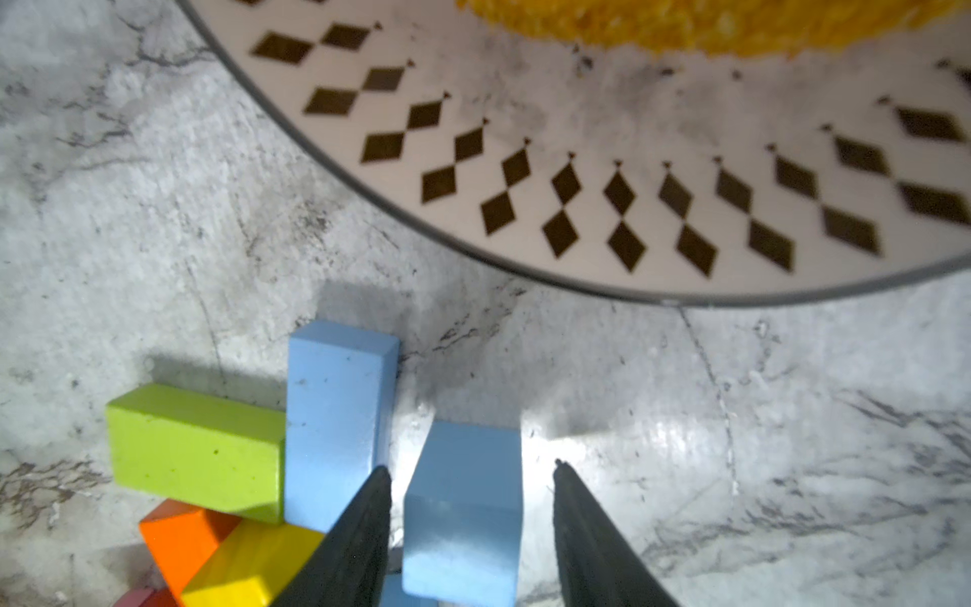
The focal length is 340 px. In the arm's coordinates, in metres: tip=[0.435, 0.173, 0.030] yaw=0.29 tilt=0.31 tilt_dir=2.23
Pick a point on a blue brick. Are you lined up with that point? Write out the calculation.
Blue brick: pixel (463, 498)
Spot straight below the gripper: (475, 488)
Gap right in the picture: about -0.001 m
Gap up in the picture: about 0.006 m (measured parallel to the ground, though from here the point appears below the landing spot)
Picture right, in the arm's axes = (cos(yaw), sin(yaw)) = (cos(0.29), sin(0.29)) = (0.958, 0.286)
Picture up, in the arm's axes = (-sin(yaw), cos(yaw)) = (-0.286, 0.958)
Move = gap right * picture right + gap up * picture up = -0.001 * (0.958, 0.286) + 0.006 * (-0.286, 0.958) = (-0.003, 0.005) m
Goal = tip + move = (0.435, 0.173) + (-0.003, 0.005) = (0.432, 0.178) m
Length of the move = sqrt((-0.003)^2 + 0.005^2) = 0.006 m
Lined up (within 0.02 m)? 0.006 < 0.02, so yes
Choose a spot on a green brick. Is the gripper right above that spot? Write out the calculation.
Green brick: pixel (197, 447)
Spot straight below the gripper: (475, 488)
Gap right in the picture: about -0.088 m
Gap up in the picture: about 0.002 m
Picture right, in the arm's axes = (cos(yaw), sin(yaw)) = (cos(0.29), sin(0.29)) = (0.958, 0.286)
Picture up, in the arm's axes = (-sin(yaw), cos(yaw)) = (-0.286, 0.958)
Move = gap right * picture right + gap up * picture up = -0.088 * (0.958, 0.286) + 0.002 * (-0.286, 0.958) = (-0.085, -0.023) m
Goal = tip + move = (0.435, 0.173) + (-0.085, -0.023) = (0.350, 0.150) m
Length of the move = sqrt((-0.085)^2 + (-0.023)^2) = 0.088 m
Lined up (within 0.02 m)? 0.088 >= 0.02, so no
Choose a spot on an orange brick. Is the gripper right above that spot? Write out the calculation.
Orange brick: pixel (183, 532)
Spot straight below the gripper: (475, 488)
Gap right in the picture: about -0.101 m
Gap up in the picture: about -0.029 m
Picture right, in the arm's axes = (cos(yaw), sin(yaw)) = (cos(0.29), sin(0.29)) = (0.958, 0.286)
Picture up, in the arm's axes = (-sin(yaw), cos(yaw)) = (-0.286, 0.958)
Move = gap right * picture right + gap up * picture up = -0.101 * (0.958, 0.286) + (-0.029) * (-0.286, 0.958) = (-0.088, -0.057) m
Goal = tip + move = (0.435, 0.173) + (-0.088, -0.057) = (0.347, 0.116) m
Length of the move = sqrt((-0.088)^2 + (-0.057)^2) = 0.105 m
Lined up (within 0.02 m)? 0.105 >= 0.02, so no
